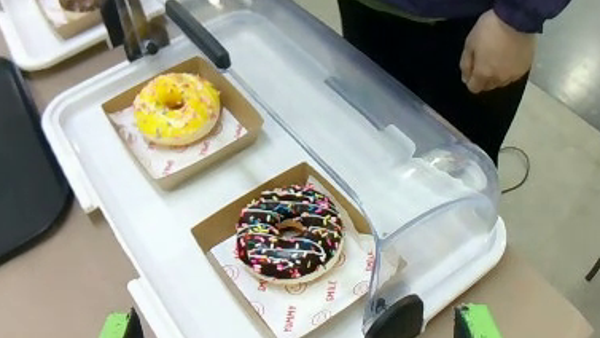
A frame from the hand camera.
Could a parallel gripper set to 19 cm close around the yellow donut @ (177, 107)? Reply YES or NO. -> YES.
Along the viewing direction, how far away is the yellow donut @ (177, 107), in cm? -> About 61.1 cm.
